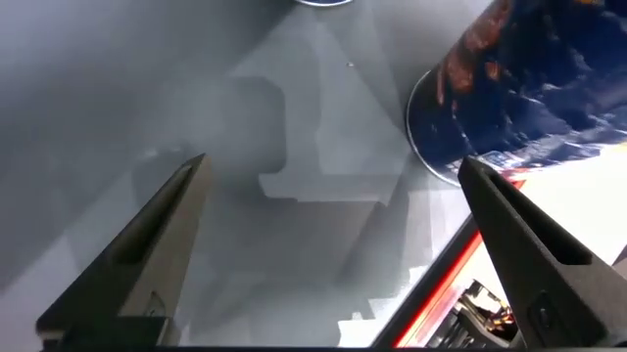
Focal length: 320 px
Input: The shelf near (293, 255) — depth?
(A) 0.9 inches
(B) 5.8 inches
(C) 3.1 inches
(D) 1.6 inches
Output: (B) 5.8 inches
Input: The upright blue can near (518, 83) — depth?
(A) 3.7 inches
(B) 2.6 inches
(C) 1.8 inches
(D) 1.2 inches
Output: (A) 3.7 inches
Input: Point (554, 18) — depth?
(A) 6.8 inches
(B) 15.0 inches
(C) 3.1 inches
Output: (C) 3.1 inches
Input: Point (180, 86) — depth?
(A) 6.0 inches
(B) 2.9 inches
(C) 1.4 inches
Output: (A) 6.0 inches
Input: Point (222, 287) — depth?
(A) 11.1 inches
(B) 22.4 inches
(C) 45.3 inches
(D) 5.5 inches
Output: (D) 5.5 inches
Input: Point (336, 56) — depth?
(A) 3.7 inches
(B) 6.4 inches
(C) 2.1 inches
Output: (B) 6.4 inches
